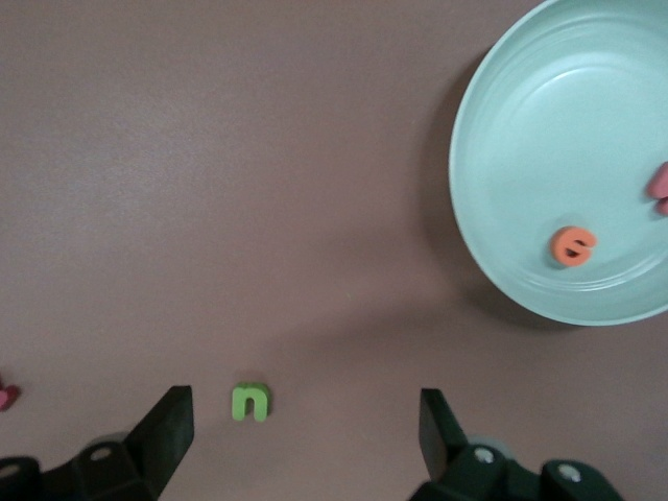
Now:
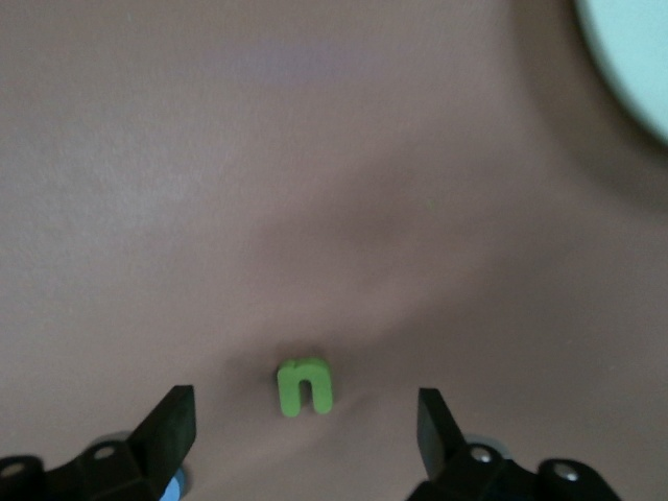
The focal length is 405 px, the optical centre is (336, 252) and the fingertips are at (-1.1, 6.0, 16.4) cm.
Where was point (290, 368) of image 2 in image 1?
[241, 389]
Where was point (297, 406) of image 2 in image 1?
[243, 414]
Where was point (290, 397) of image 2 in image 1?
[239, 408]
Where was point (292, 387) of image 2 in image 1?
[241, 401]
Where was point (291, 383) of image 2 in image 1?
[241, 399]
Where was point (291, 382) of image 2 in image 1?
[241, 398]
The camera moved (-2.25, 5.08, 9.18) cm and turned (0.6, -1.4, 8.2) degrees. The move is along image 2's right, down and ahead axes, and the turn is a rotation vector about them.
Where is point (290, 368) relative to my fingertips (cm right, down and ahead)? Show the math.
Match in image 1: (241, 389)
Lens distortion: small
With the camera's turn undone = (241, 389) rotated by (-0.6, 1.4, -8.2) degrees = (272, 405)
Parallax in y = 405 - 368 = 37 px
Pixels from centre = 405 - 252 = 153 px
Depth = (focal length * move down - pixels from centre * move ahead) / parallax = (405 * 5.08 - 153 * 9.18) / 37 = (2057.4 - 1404.54) / 37 = 652.86 / 37 = 17.6 cm
Right of the camera = (x - centre x) * depth / focal length = (290 - 336) * 17.6 / 405 = -2.0 cm
Down from the camera = (y - centre y) * depth / focal length = (368 - 252) * 17.6 / 405 = 5.0 cm
From the fingertips = (right, down, depth) - fingertips = (-2.0, 5.0, 17.6) - (-1.1, 6.0, 16.4) = (-0.9, -1.0, 1.2) cm
Is that point where the fingertips would close? no
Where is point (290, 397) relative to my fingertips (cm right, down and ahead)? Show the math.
Match in image 1: (239, 408)
Lens distortion: small
With the camera's turn undone = (239, 408) rotated by (-0.6, 1.4, -8.2) degrees = (272, 424)
Parallax in y = 424 - 397 = 27 px
Pixels from centre = 424 - 252 = 172 px
Depth = (focal length * move down - pixels from centre * move ahead) / parallax = (405 * 5.08 - 172 * 9.18) / 27 = (2057.4 - 1578.96) / 27 = 478.44 / 27 = 17.7 cm
Right of the camera = (x - centre x) * depth / focal length = (290 - 336) * 17.7 / 405 = -2.0 cm
Down from the camera = (y - centre y) * depth / focal length = (397 - 252) * 17.7 / 405 = 6.3 cm
From the fingertips = (right, down, depth) - fingertips = (-2.0, 6.3, 17.7) - (-1.1, 6.0, 16.4) = (-0.9, 0.3, 1.3) cm
Is that point where the fingertips would close? maybe
